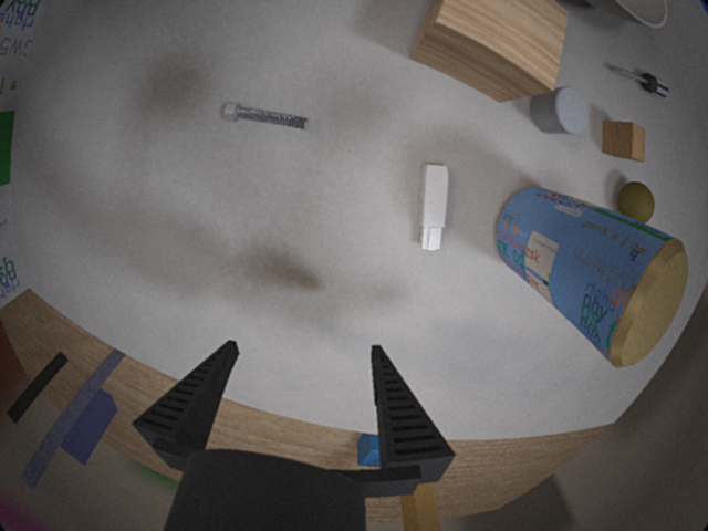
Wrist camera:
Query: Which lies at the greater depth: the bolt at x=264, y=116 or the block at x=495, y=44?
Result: bolt
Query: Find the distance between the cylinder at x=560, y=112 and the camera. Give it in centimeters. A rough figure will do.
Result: 11
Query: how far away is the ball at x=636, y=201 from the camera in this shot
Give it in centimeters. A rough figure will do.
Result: 13
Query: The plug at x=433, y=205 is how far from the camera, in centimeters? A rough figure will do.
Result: 16
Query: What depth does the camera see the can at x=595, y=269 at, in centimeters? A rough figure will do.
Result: 8
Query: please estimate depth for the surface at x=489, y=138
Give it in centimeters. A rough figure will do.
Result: 15
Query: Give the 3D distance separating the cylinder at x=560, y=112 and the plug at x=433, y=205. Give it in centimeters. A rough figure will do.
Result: 11
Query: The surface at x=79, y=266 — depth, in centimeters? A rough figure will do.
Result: 18
